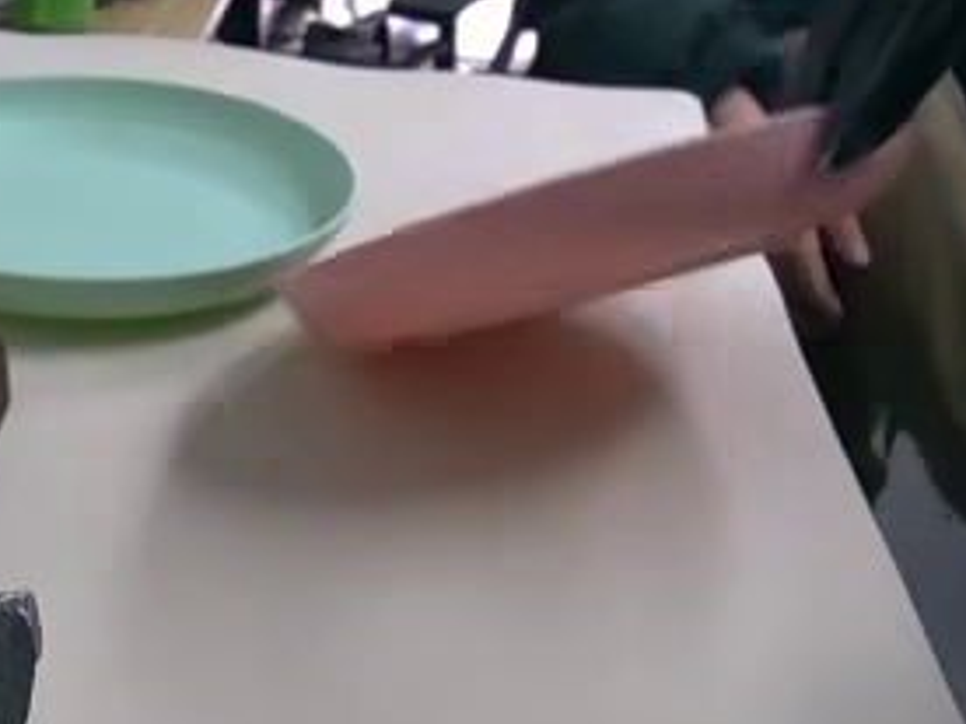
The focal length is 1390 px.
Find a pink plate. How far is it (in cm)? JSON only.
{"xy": [677, 215], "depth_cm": 38.6}
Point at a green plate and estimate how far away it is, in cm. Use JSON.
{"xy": [124, 197], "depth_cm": 53.8}
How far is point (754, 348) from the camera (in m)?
0.50
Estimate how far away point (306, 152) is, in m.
0.56
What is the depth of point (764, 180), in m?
0.38
